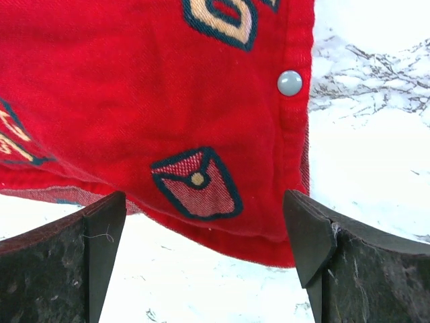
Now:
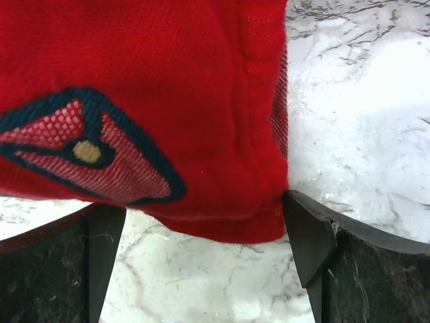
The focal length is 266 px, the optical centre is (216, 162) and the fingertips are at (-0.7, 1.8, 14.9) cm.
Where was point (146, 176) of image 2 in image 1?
[223, 196]
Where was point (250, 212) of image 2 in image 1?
[279, 234]
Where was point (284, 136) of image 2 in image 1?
[306, 181]
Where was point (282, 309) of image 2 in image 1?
[290, 316]
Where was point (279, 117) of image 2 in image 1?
[303, 167]
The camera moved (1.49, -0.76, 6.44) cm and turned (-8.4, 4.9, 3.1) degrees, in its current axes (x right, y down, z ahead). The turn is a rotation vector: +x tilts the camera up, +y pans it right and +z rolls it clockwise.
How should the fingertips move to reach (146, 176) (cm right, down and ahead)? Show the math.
Match in image 1: (223, 196)
Lens distortion: small
With the camera's turn undone = (223, 196) rotated by (8.4, -4.9, -3.1) degrees = (201, 157)
Shift in x = 201 - 146 = 55 px
Pixels from centre = 201 - 216 = -15 px
Depth = (focal length * move right - pixels from centre * move ahead) / shift = (266 * 1.49 - (-15) * 6.44) / 55 = (396.34 - (-96.6)) / 55 = 492.94 / 55 = 9.0 cm
Right of the camera = (x - centre x) * depth / focal length = (146 - 216) * 9.0 / 266 = -2.4 cm
Down from the camera = (y - centre y) * depth / focal length = (176 - 162) * 9.0 / 266 = 0.5 cm
From the fingertips = (right, down, depth) - fingertips = (-2.4, 0.5, 9.0) - (-0.7, 1.8, 14.9) = (-1.7, -1.3, -5.9) cm
Between the fingers? no
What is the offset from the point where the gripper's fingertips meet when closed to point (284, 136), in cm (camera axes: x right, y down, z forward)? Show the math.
Match in image 1: (306, 181)
Lens distortion: small
With the camera's turn undone = (306, 181) rotated by (8.4, -4.9, -3.1) degrees = (281, 138)
Shift in x = 281 - 284 = -3 px, too small to triangulate
Estimated depth: about 15.1 cm
Right of the camera = (x - centre x) * depth / focal length = (284 - 216) * 15.1 / 266 = 3.9 cm
Down from the camera = (y - centre y) * depth / focal length = (136 - 162) * 15.1 / 266 = -1.5 cm
From the fingertips = (right, down, depth) - fingertips = (3.9, -1.5, 15.1) - (-0.7, 1.8, 14.9) = (4.6, -3.3, 0.2) cm
Between the fingers? no
